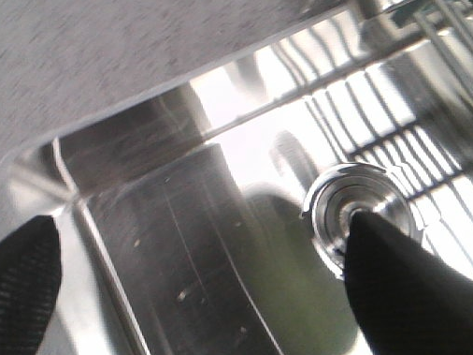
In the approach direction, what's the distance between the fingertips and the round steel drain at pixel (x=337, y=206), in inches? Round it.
Around 13 inches forward.
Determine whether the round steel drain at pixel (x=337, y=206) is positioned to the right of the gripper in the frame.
yes
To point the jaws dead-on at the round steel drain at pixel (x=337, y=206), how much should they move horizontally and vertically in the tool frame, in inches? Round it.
You'd move 6 inches right and 8 inches down.
